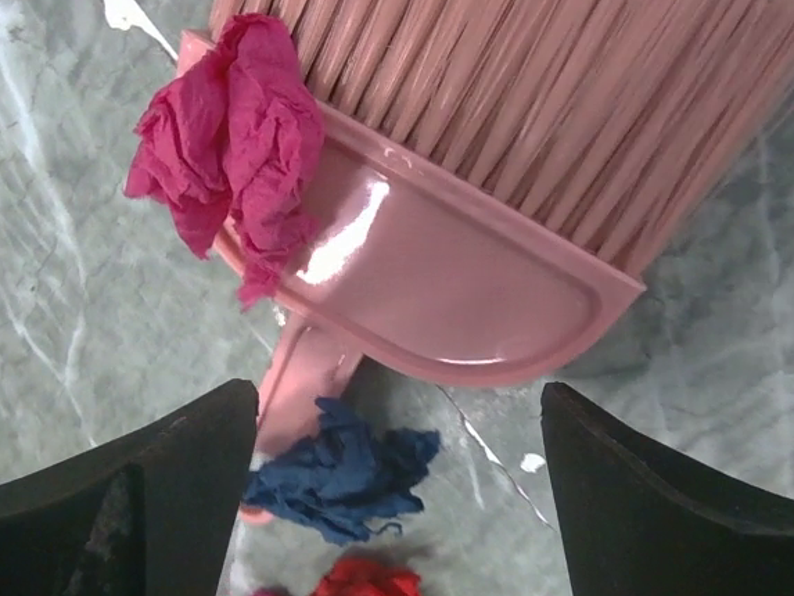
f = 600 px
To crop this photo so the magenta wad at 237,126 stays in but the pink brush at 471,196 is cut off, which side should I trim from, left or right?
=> right
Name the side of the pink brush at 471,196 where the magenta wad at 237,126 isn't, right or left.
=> right
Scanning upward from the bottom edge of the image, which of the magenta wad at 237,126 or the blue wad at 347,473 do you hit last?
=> the magenta wad
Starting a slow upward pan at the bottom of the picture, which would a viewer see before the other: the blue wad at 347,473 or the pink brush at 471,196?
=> the blue wad
